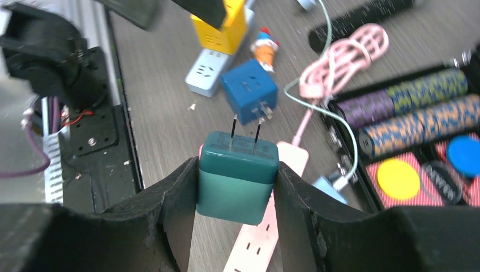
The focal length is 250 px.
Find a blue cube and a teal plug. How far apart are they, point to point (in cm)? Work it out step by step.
Blue cube: pixel (251, 88), depth ~ 32.4 cm
Teal plug: pixel (239, 158), depth ~ 12.2 cm
Difference across the image ~ 7.6 cm
Depth difference = 32.4 - 12.2 = 20.2 cm
Straight-line distance = sqrt(difference across the image**2 + depth difference**2) = sqrt(7.6**2 + 20.2**2) = 21.6 cm
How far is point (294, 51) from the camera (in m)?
0.414
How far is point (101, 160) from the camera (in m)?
0.362
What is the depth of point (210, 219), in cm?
32.4
